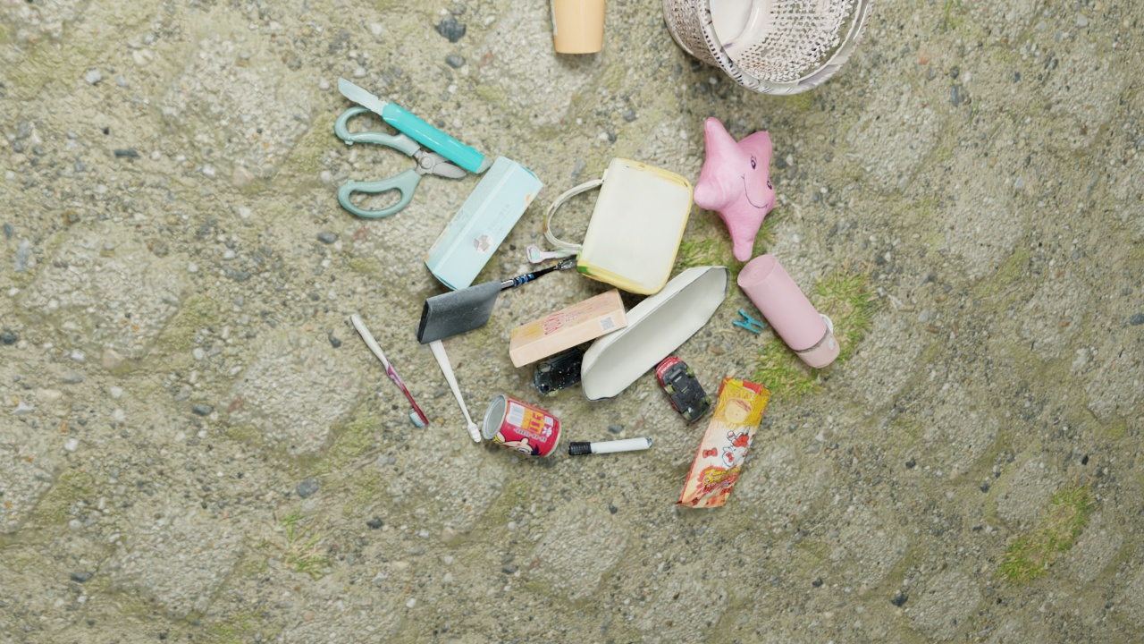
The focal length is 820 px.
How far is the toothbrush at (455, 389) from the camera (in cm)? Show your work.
Edges: (434, 341), (479, 441)
True span parallel to the image plane: about 14.9 cm
Span in the image = sqrt((479 - 434)^2 + (441 - 341)^2) = 110 px
Depth = focal length * true span / span in the image = 820 * 14.9 / 110 = 111.1 cm
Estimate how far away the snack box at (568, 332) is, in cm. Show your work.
Edges: (509, 350), (623, 306)
True span parallel to the image plane: about 16.1 cm
Span in the image = sqrt((623 - 509)^2 + (350 - 306)^2) = 122 px
Depth = focal length * true span / span in the image = 820 * 16.1 / 122 = 108.2 cm
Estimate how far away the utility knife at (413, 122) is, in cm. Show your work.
Edges: (337, 81), (486, 168)
True span parallel to the image plane: about 20.7 cm
Span in the image = sqrt((486 - 337)^2 + (168 - 81)^2) = 173 px
Depth = focal length * true span / span in the image = 820 * 20.7 / 173 = 98.1 cm
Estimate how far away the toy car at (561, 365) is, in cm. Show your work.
Edges: (534, 370), (588, 346)
True span parallel to the image plane: about 8.3 cm
Span in the image = sqrt((588 - 534)^2 + (370 - 346)^2) = 59 px
Depth = focal length * true span / span in the image = 820 * 8.3 / 59 = 115.4 cm
